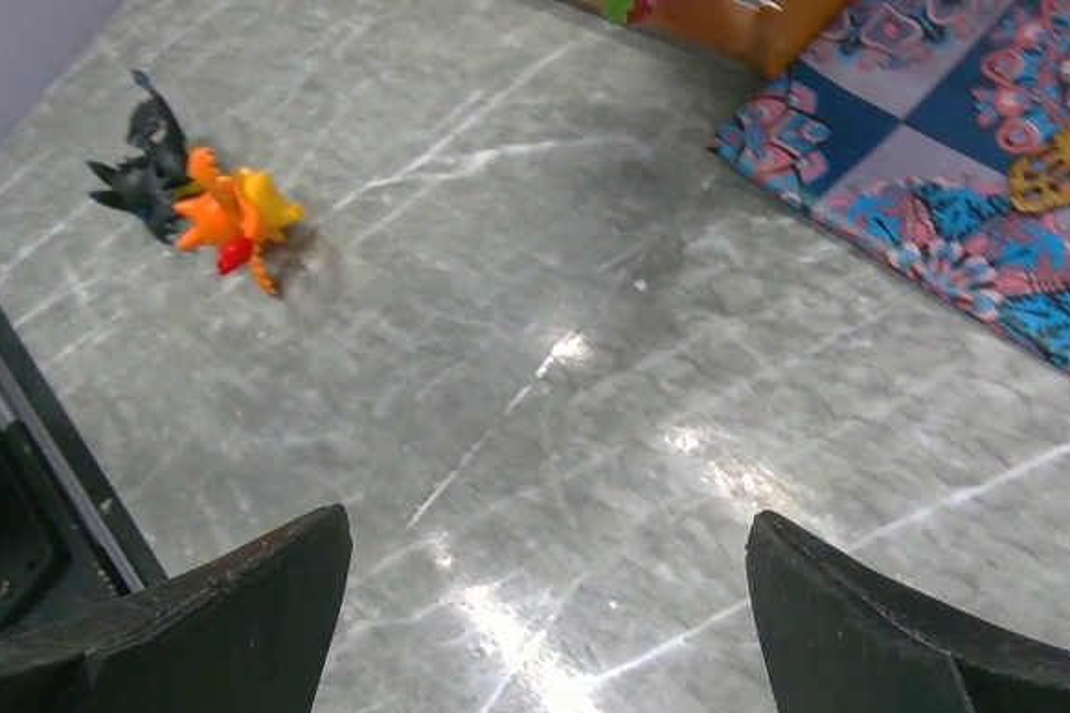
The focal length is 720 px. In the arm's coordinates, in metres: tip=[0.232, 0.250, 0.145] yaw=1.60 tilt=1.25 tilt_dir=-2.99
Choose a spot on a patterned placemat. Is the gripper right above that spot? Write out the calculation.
Patterned placemat: pixel (890, 136)
Spot straight below the gripper: (684, 606)
Gap right in the picture ≈ 0.096 m
Gap up in the picture ≈ 0.181 m
Picture right, in the arm's axes = (cos(yaw), sin(yaw)) = (cos(1.60), sin(1.60)) = (-0.029, 1.000)
Picture up, in the arm's axes = (-sin(yaw), cos(yaw)) = (-1.000, -0.029)
Move = gap right × picture right + gap up × picture up = 0.096 × (-0.029, 1.000) + 0.181 × (-1.000, -0.029) = (-0.184, 0.091) m
New position = tip + move = (0.232, 0.250) + (-0.184, 0.091) = (0.048, 0.341) m
Distance to move = √((-0.184)² + 0.091²) = 0.205 m
Lined up (within 0.02 m)? 0.205 ≥ 0.02, so no
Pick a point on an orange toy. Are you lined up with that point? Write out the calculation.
Orange toy: pixel (241, 212)
Spot straight below the gripper: (684, 606)
Gap right in the picture ≈ -0.207 m
Gap up in the picture ≈ 0.199 m
Picture right, in the arm's axes = (cos(yaw), sin(yaw)) = (cos(1.60), sin(1.60)) = (-0.029, 1.000)
Picture up, in the arm's axes = (-sin(yaw), cos(yaw)) = (-1.000, -0.029)
Move = gap right × picture right + gap up × picture up = -0.207 × (-0.029, 1.000) + 0.199 × (-1.000, -0.029) = (-0.193, -0.213) m
New position = tip + move = (0.232, 0.250) + (-0.193, -0.213) = (0.039, 0.037) m
Distance to move = √((-0.193)² + (-0.213)²) = 0.287 m
Lined up (within 0.02 m)? 0.287 ≥ 0.02, so no
